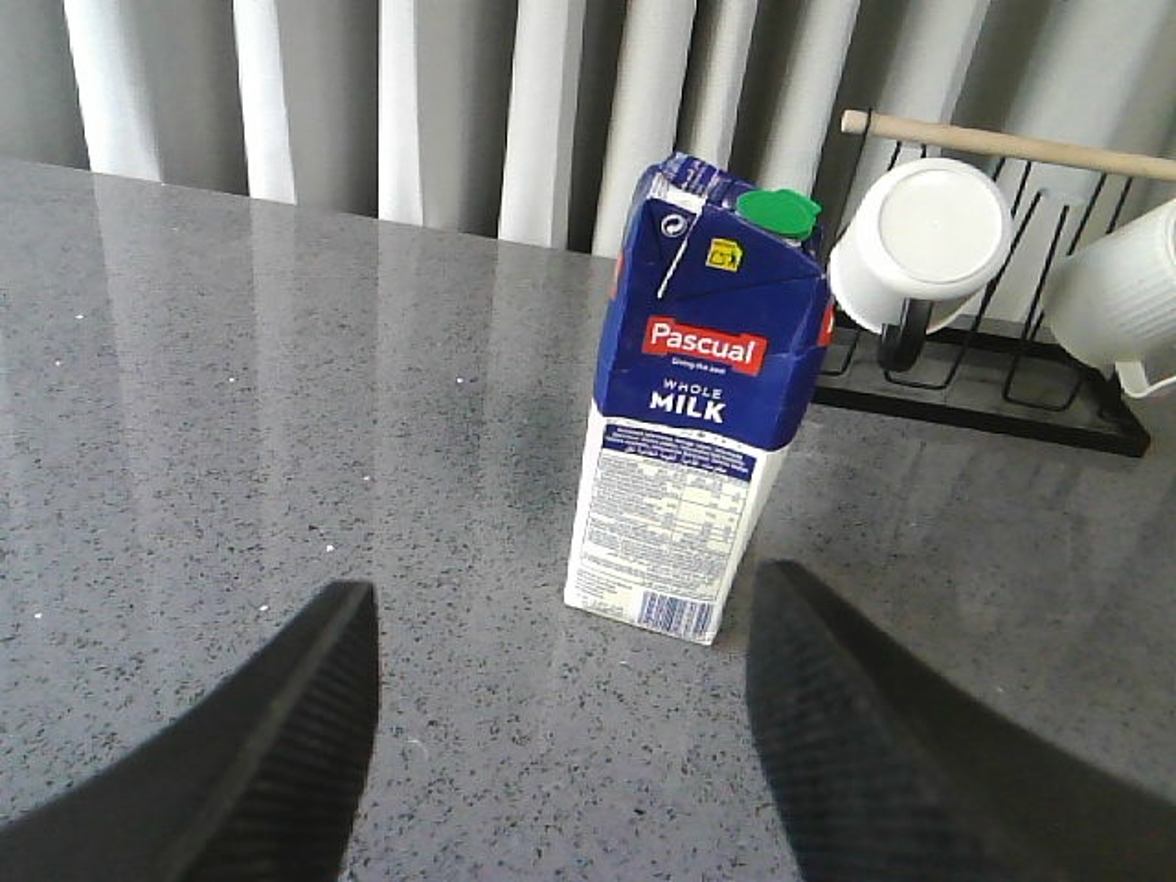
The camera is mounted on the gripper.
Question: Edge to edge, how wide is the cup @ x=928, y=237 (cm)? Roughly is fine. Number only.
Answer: 12

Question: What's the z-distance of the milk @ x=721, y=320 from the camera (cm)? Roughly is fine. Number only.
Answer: 34

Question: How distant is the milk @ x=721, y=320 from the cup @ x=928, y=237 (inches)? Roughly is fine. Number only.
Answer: 10

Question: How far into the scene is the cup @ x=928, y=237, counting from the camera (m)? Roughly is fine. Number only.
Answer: 0.53

